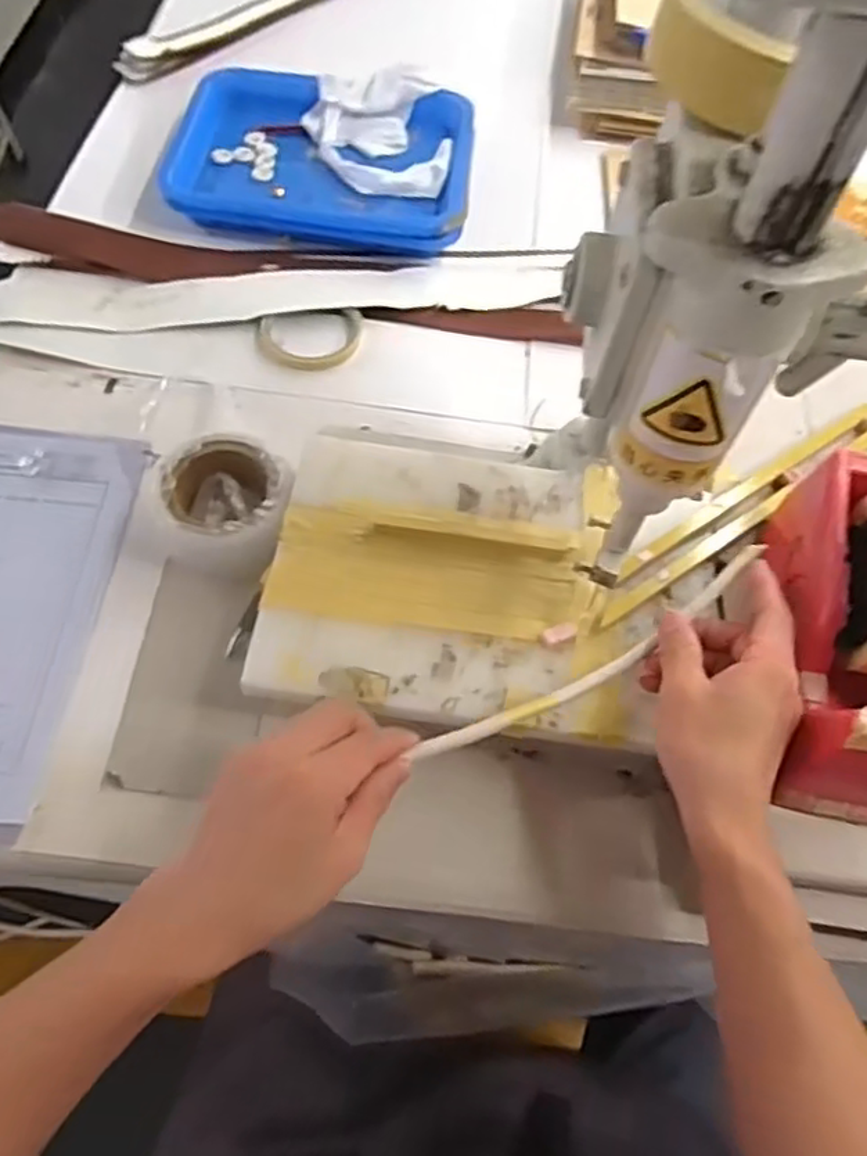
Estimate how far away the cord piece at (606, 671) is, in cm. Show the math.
Opposite edges: (411, 764), (762, 554)
True size ≈ 24.2 cm
Apparent size = √((762 - 411)² + (764 - 554)²) = 409 px
Focal length ≈ 800 px
Depth = focal length · true size / apparent size = 800 · 24.2 / 409 = 47.3 cm
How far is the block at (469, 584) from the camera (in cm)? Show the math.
Opposite edges: (290, 498), (713, 575)
True size ≈ 28.7 cm
Apparent size = √((713 - 290)² + (575 - 498)²) = 430 px
Depth = focal length · true size / apparent size = 800 · 28.7 / 430 = 53.4 cm
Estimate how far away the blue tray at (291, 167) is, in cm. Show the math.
Opposite edges: (166, 145), (471, 174)
True size ≈ 30.7 cm
Apparent size = √((471 - 166)² + (174 - 145)²) = 306 px
Depth = focal length · true size / apparent size = 800 · 30.7 / 306 = 80.3 cm
